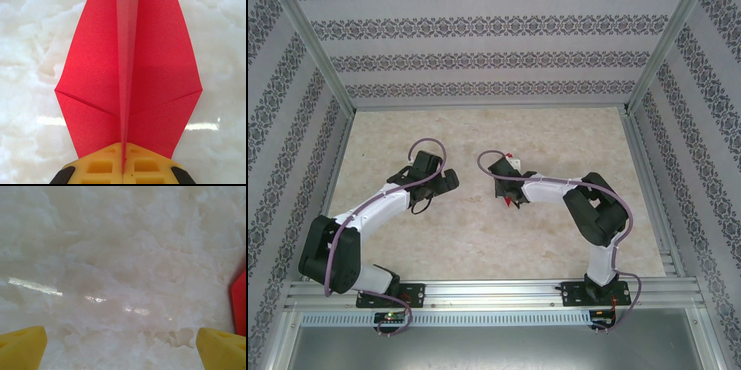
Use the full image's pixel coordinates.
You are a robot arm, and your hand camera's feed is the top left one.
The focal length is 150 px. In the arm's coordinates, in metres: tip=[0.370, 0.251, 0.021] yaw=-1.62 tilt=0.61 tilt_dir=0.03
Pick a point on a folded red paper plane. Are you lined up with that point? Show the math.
Folded red paper plane: at (161, 76)
Going straight down, the gripper lands at: (124, 147)
Gap right in the picture ≈ 0.027 m
Gap up in the picture ≈ 0.048 m
Picture right, in the arm's axes = (cos(yaw), sin(yaw)) = (cos(-1.62), sin(-1.62)) = (-0.049, -0.999)
Picture up, in the arm's axes = (-sin(yaw), cos(yaw)) = (0.999, -0.049)
Move = gap right · picture right + gap up · picture up = 0.027 · (-0.049, -0.999) + 0.048 · (0.999, -0.049) = (0.047, -0.029) m
New position = tip + move = (0.370, 0.251) + (0.047, -0.029) = (0.417, 0.222) m
Length of the move = √(0.047² + (-0.029)²) = 0.055 m
Lined up (within 0.02 m)? 0.055 ≥ 0.02, so no
